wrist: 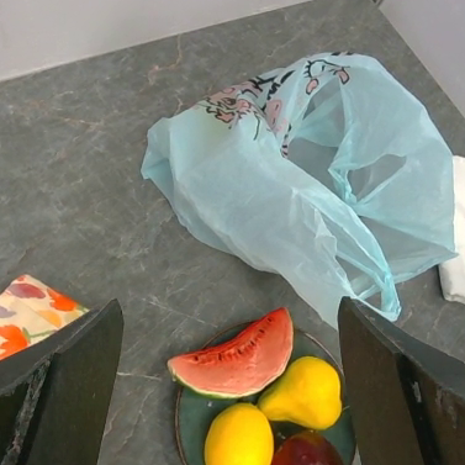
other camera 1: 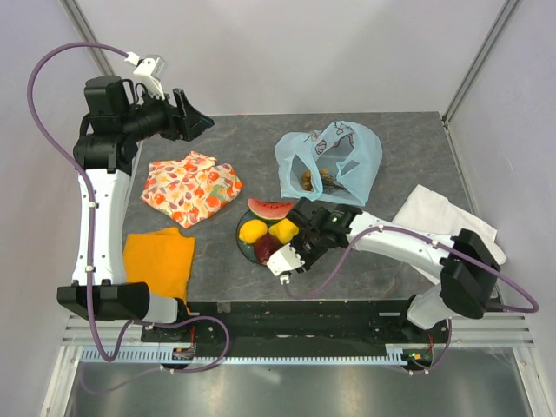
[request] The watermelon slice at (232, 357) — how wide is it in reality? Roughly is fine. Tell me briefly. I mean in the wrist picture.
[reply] The watermelon slice at (232, 357) is roughly 6 cm across.
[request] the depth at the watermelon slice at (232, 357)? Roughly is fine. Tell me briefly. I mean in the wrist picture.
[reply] The distance from the camera to the watermelon slice at (232, 357) is 51 cm.
